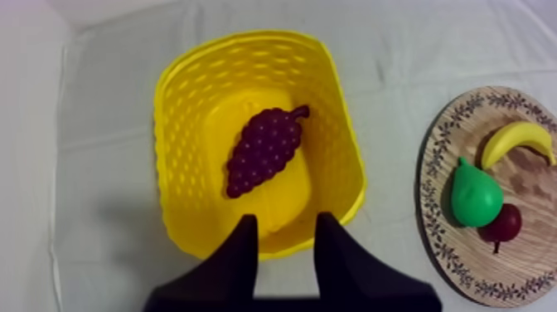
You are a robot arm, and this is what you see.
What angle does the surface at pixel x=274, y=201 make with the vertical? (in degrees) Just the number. 89
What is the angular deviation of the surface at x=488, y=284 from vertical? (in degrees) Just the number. 81
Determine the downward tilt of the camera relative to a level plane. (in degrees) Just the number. 75
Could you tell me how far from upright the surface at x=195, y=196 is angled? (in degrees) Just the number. 12
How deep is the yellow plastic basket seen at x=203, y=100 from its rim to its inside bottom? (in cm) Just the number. 11
